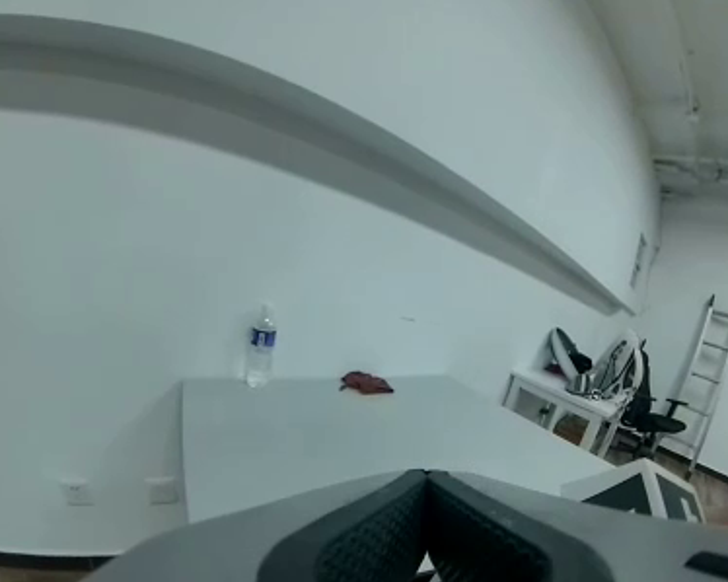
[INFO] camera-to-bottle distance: 721 mm
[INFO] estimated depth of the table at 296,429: 581 mm
